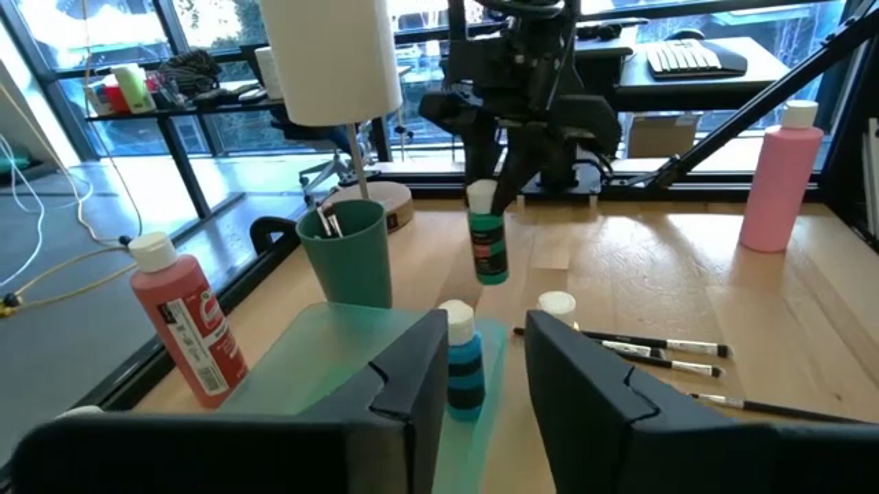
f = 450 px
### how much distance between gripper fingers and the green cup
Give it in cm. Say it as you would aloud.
thirty-one centimetres

